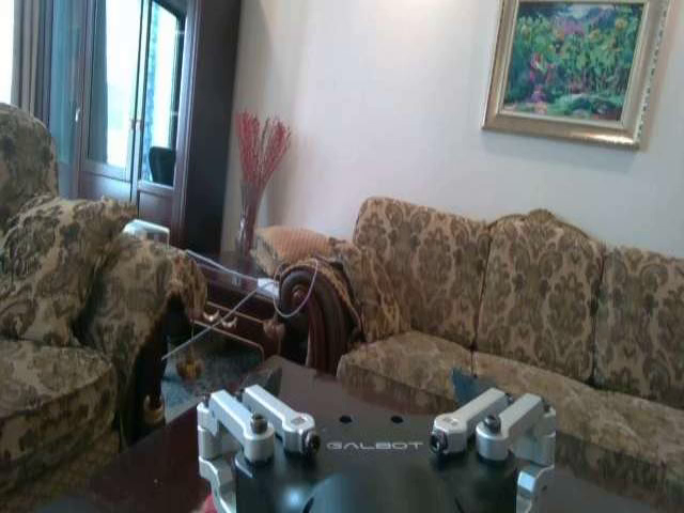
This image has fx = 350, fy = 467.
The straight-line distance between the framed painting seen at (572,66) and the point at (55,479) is 259 centimetres.
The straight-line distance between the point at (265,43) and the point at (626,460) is 268 centimetres.
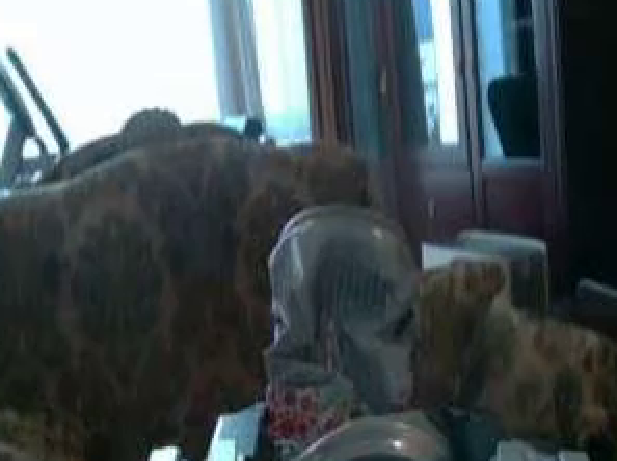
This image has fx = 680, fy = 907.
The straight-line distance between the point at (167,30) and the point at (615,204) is 230 centimetres.
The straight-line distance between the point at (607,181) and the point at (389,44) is 116 centimetres.
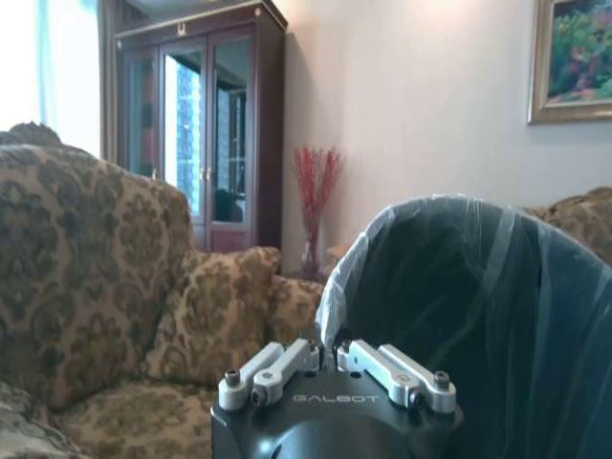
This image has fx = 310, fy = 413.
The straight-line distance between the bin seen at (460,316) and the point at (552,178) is 227 centimetres.
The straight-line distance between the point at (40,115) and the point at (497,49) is 346 centimetres.
